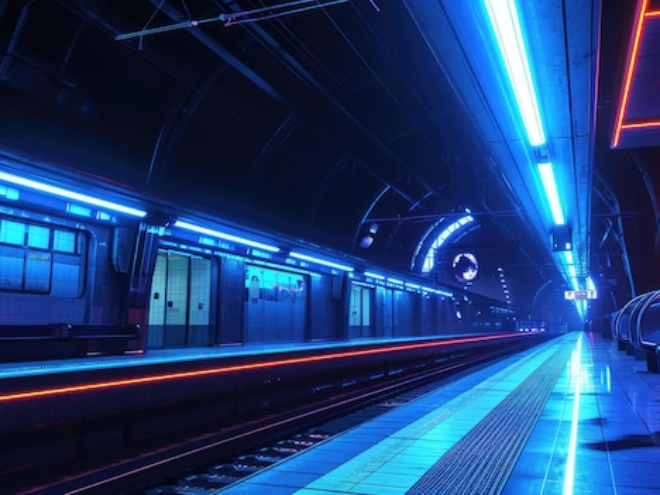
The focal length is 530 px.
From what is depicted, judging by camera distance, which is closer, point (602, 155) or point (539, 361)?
point (539, 361)

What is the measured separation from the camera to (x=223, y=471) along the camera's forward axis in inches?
210

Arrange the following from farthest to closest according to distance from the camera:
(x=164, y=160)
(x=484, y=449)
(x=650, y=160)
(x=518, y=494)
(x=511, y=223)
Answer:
(x=511, y=223) > (x=650, y=160) > (x=164, y=160) > (x=484, y=449) > (x=518, y=494)

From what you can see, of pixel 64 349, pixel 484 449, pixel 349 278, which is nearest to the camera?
pixel 484 449

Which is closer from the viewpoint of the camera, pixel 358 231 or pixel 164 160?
pixel 164 160

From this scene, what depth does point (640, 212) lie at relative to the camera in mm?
22279

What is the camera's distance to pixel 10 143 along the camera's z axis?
8.69 metres

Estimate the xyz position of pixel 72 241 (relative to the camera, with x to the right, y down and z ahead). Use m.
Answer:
(-5.55, -0.12, 12.01)

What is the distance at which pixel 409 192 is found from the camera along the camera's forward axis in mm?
26125

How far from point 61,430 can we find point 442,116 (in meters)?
14.5

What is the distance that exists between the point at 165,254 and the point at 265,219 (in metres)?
3.98

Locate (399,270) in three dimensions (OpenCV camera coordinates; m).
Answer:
(3.56, 1.14, 26.75)

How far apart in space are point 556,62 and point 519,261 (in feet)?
124

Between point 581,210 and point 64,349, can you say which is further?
point 581,210

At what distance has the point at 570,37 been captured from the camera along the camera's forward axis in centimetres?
584

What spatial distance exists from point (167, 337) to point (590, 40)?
45.8 feet

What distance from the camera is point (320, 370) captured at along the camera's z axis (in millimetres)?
11285

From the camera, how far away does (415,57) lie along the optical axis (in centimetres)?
1421

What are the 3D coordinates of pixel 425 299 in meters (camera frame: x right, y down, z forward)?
(6.38, 3.48, 35.16)

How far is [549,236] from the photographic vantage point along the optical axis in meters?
18.3

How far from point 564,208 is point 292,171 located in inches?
377

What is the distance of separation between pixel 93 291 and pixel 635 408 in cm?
1068

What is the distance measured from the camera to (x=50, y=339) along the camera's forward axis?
35.3 feet
